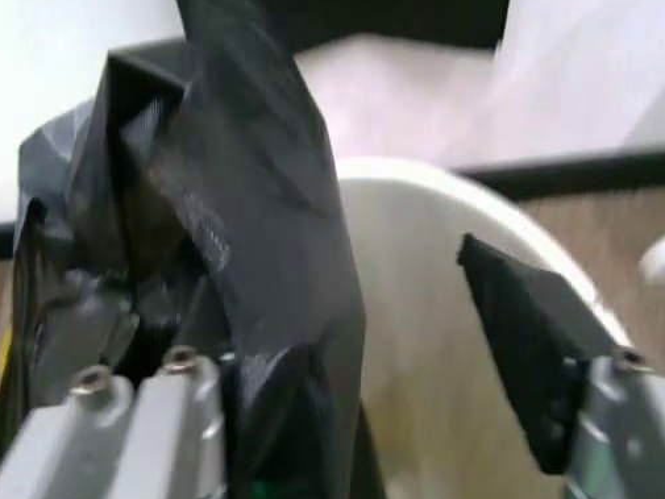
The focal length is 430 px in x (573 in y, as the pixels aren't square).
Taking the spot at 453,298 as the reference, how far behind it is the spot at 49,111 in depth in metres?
0.208 m
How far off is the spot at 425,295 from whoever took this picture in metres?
0.312 m
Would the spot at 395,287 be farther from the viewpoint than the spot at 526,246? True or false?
True
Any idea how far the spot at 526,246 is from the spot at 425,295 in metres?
0.089 m
